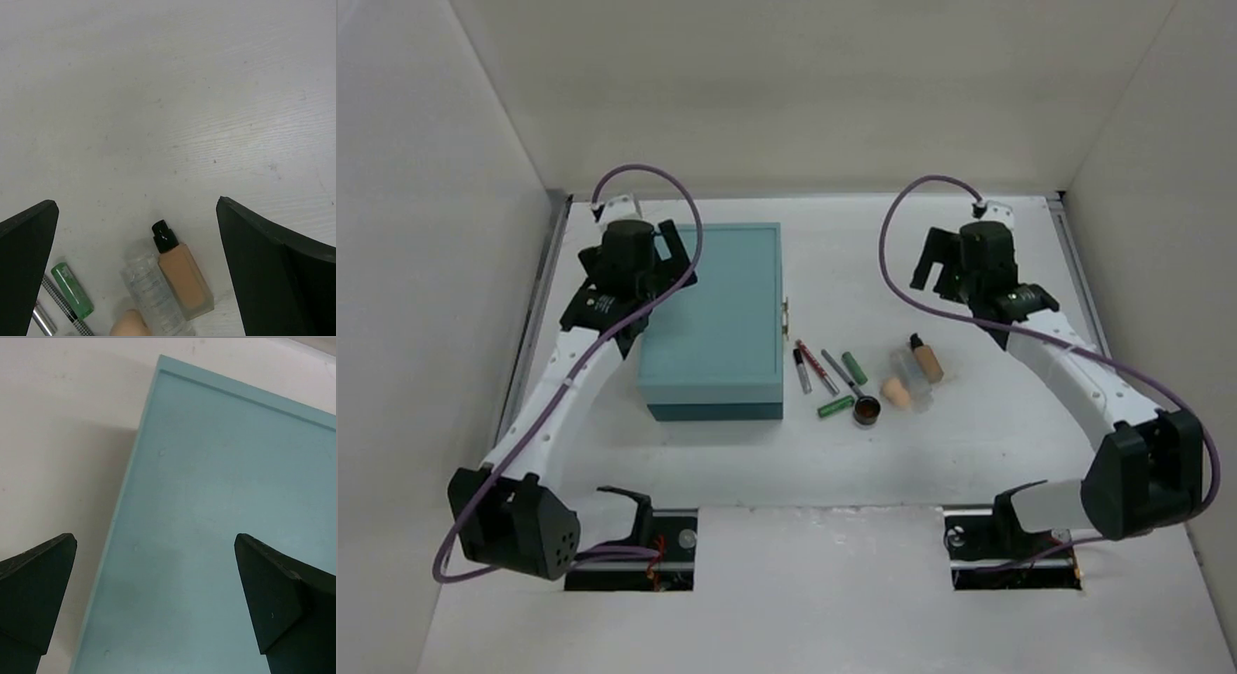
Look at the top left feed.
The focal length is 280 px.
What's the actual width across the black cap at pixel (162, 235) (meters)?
Around 0.022 m across.

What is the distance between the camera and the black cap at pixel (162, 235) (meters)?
I'd estimate 0.294 m.

